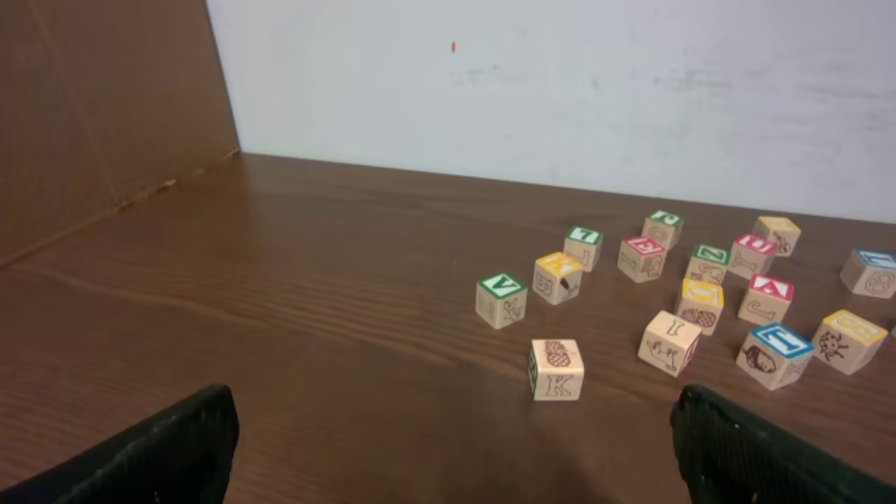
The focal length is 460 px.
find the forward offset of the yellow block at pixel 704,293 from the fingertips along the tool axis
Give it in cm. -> 23.6 cm.
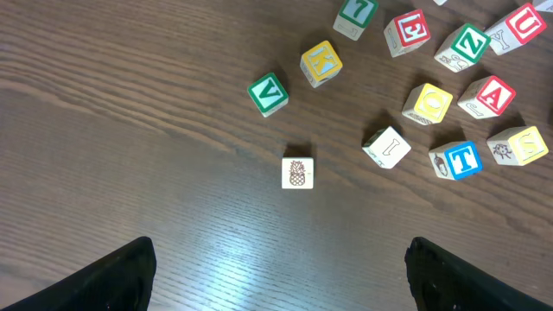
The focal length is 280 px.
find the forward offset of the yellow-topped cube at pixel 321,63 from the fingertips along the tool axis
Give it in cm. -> 21.0 cm.
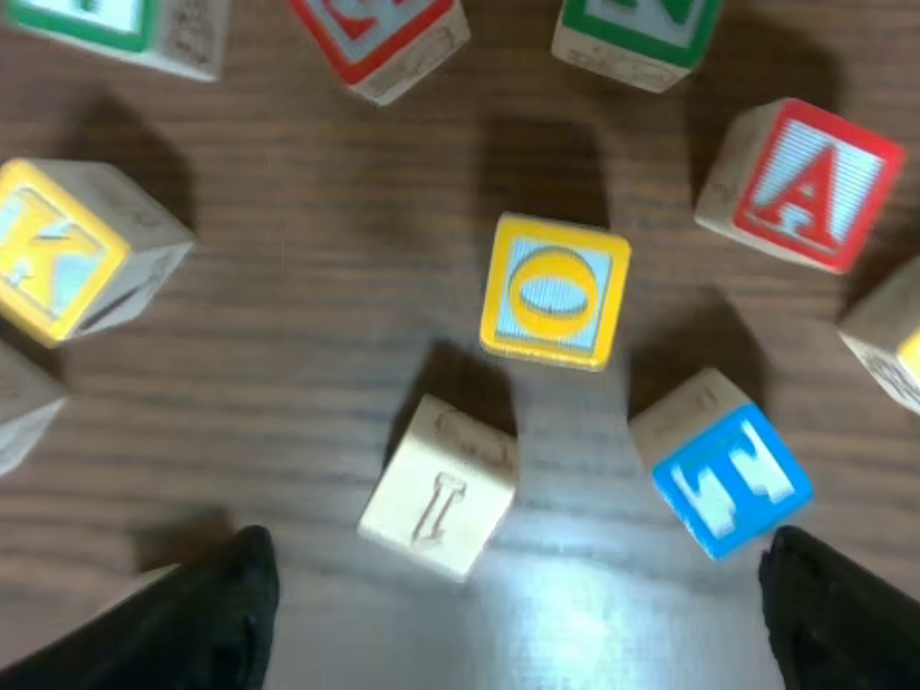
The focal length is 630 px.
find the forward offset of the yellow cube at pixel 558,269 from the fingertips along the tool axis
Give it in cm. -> 5.9 cm.
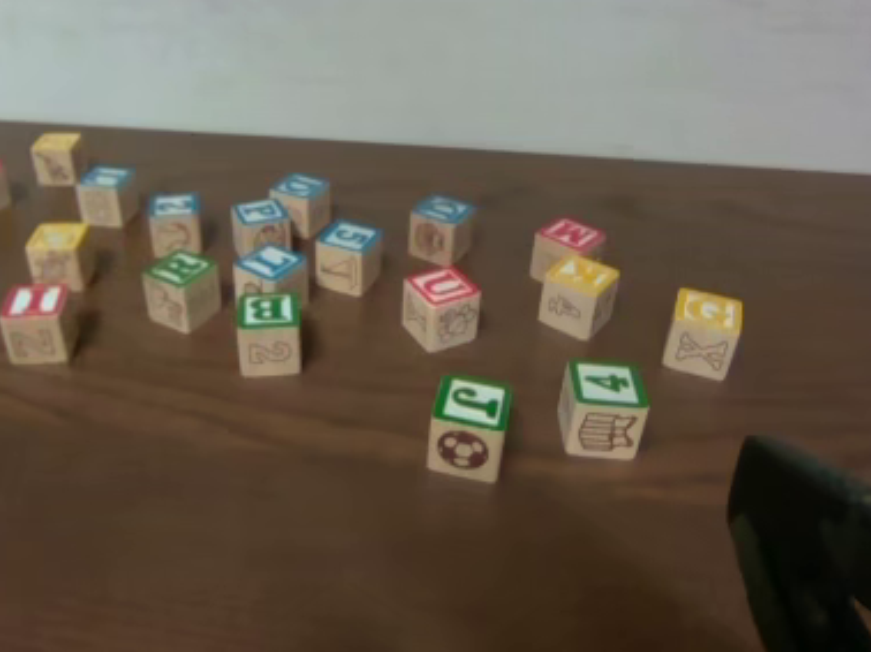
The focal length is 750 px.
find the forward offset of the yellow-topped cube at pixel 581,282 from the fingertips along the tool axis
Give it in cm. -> 27.8 cm.
